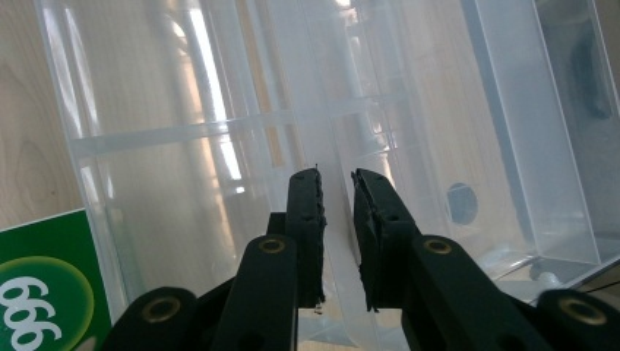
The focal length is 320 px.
**Is the separation between the green packet at (44, 285) and the camera under 100 mm?**
no

**How far off is the spot at pixel (56, 312) from whoever took this picture? (Unit: mm) No need to be exact.**
I'd estimate 150 mm.

**What's farther from the viewpoint: the spot at pixel (27, 127) or the spot at pixel (88, 299)?**
The spot at pixel (27, 127) is further away.

